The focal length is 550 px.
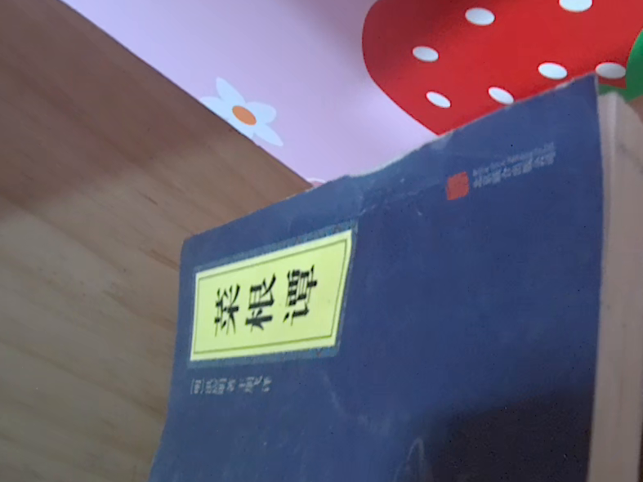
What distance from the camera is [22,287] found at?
0.25 m

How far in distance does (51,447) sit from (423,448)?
0.575 feet

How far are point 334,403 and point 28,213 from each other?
168 mm

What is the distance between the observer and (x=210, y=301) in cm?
20.5

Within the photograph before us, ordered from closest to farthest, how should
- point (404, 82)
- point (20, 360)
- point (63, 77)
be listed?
point (20, 360)
point (63, 77)
point (404, 82)

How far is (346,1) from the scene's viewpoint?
12.14 inches

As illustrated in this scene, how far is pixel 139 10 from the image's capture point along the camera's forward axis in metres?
0.40

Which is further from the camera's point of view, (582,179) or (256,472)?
(256,472)

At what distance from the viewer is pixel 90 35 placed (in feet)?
0.92

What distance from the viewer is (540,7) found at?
0.25 m

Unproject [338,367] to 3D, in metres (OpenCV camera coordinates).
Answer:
(0.005, 0.029, 0.139)

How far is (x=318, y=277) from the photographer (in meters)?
0.16

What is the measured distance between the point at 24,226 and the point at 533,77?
0.24m

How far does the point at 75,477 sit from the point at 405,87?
241 millimetres

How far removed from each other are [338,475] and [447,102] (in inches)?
9.89

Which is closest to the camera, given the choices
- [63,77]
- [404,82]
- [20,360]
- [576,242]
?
[576,242]

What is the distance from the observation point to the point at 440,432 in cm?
10.8

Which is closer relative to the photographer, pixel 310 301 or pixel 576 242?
pixel 576 242

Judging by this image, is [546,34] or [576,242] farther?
[546,34]

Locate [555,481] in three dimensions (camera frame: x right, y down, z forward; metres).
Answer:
(0.038, 0.037, 0.084)

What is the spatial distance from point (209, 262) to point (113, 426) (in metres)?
0.08

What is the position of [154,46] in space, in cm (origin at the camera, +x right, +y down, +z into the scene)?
(-10.6, -12.4, 42.3)

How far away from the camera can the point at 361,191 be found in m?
0.15
